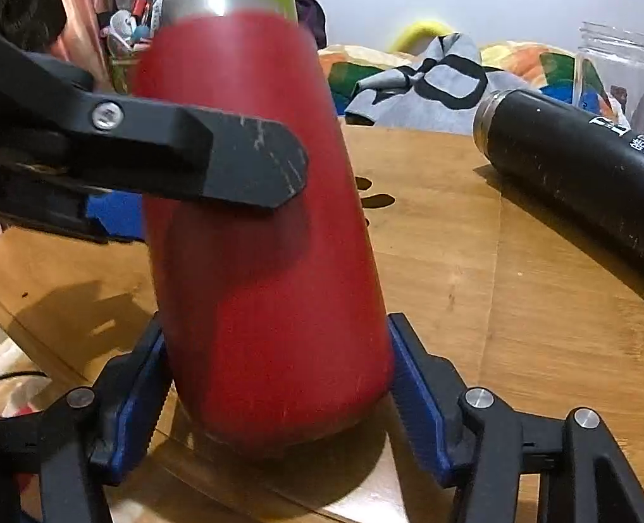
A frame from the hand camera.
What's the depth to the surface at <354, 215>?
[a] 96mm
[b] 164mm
[a]
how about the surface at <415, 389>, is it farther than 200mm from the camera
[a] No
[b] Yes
[a]
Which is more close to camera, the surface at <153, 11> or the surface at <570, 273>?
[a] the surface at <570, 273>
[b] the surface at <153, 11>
[a]
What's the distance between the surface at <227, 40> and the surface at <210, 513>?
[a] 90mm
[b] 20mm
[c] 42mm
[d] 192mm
[d]
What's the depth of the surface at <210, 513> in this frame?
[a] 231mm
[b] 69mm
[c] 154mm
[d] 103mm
[c]
